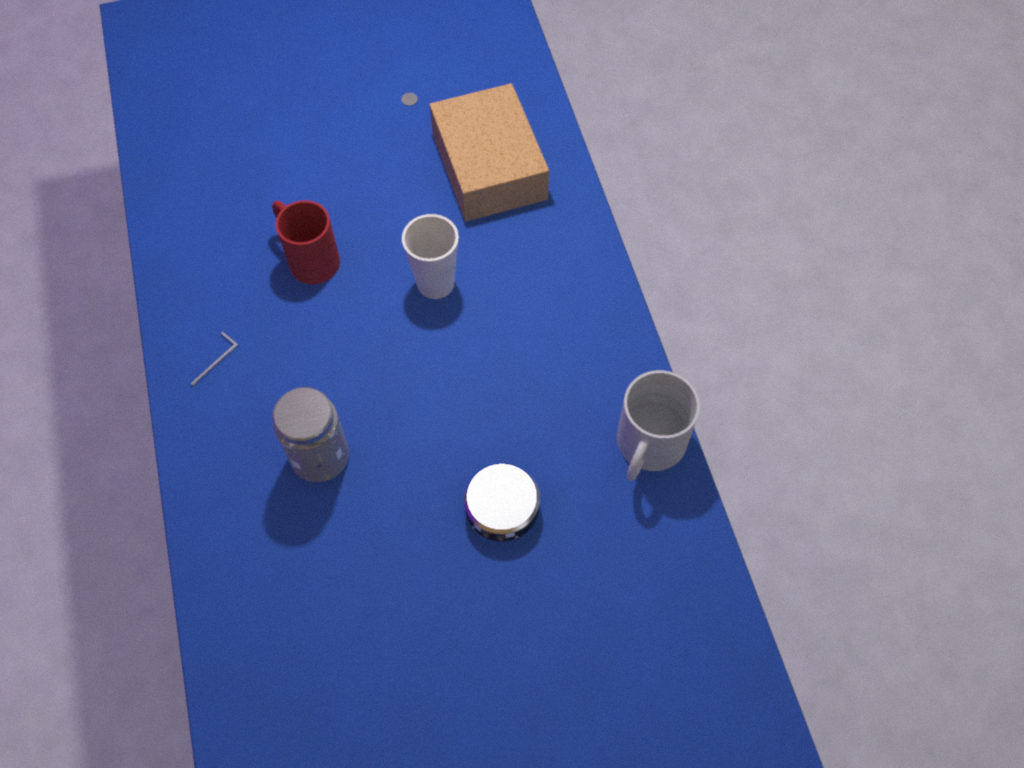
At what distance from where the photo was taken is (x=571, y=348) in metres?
1.308

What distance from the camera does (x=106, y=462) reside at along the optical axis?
1966 millimetres

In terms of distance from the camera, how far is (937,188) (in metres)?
2.249

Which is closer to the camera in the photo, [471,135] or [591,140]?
[471,135]

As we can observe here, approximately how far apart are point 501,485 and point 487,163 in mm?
434

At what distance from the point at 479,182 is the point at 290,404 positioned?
39.9cm

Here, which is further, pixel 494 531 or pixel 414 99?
pixel 414 99

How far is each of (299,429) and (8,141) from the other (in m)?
1.581

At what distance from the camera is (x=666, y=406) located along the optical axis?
4.114 feet

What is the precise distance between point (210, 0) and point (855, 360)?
132.7 centimetres

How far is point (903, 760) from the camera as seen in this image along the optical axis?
1.724m

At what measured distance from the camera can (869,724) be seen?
1750 mm

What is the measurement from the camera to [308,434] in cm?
112.5

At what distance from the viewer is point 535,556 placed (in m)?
1.187

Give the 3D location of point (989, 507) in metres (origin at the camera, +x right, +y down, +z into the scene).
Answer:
(0.867, 0.224, 1.922)

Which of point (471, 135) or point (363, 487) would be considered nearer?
point (363, 487)

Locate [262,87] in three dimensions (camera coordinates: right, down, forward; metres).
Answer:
(-0.354, -0.421, 1.501)
